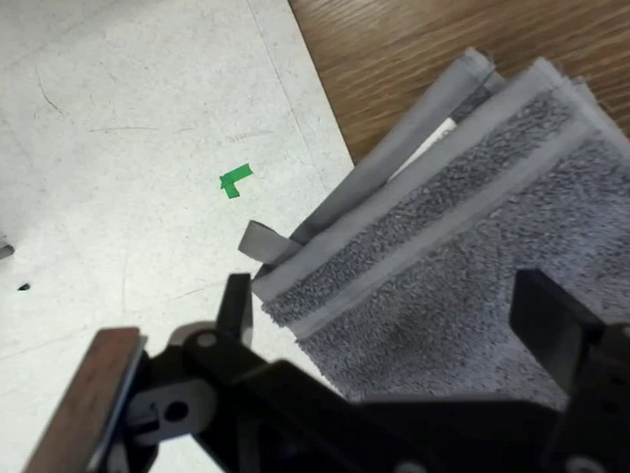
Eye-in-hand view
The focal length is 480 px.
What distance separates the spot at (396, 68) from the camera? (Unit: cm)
Somewhere near 20.3 centimeters.

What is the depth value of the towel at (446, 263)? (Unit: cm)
About 20.4 centimeters from the camera.

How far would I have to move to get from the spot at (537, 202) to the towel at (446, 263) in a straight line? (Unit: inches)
1.7 inches

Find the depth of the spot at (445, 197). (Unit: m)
The camera is 0.197 meters from the spot at (445, 197).

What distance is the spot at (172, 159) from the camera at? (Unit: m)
Somewhere near 1.011 meters.

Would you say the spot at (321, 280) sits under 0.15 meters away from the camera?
No

